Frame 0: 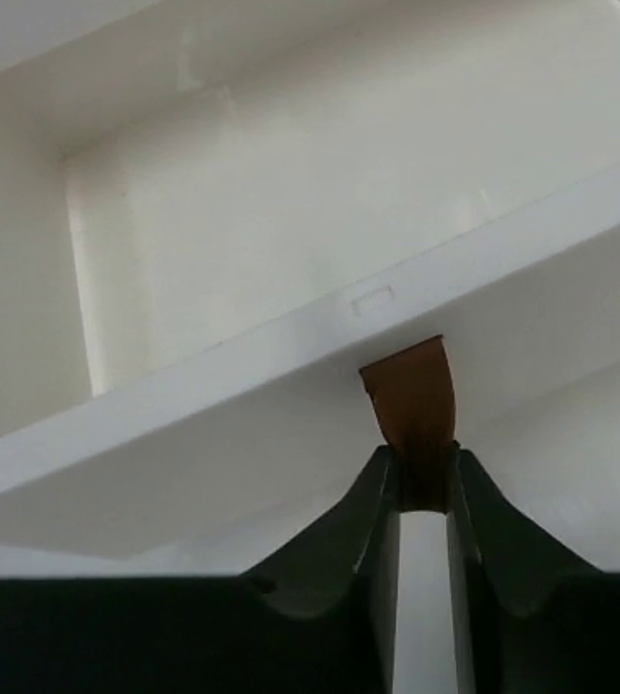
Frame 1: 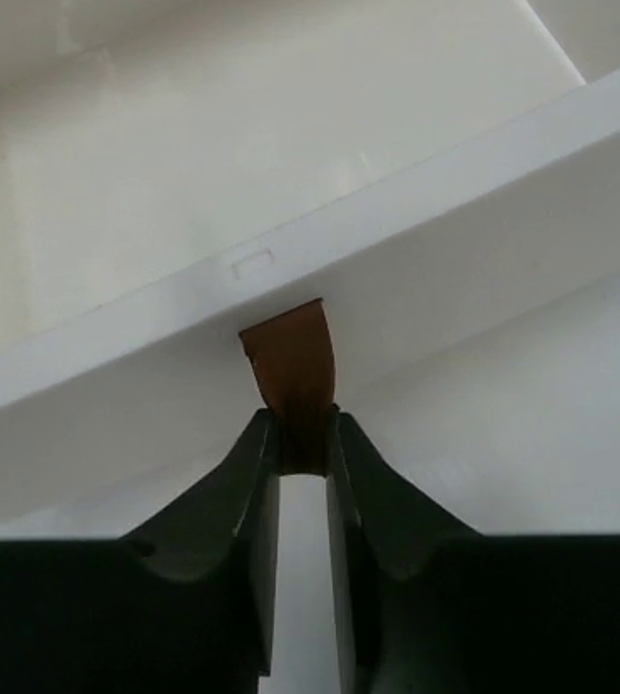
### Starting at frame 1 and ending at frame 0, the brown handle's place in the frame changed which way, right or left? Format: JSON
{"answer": "right"}

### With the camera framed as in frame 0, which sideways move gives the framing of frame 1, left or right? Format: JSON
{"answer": "right"}

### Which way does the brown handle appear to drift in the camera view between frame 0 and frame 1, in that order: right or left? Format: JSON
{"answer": "left"}

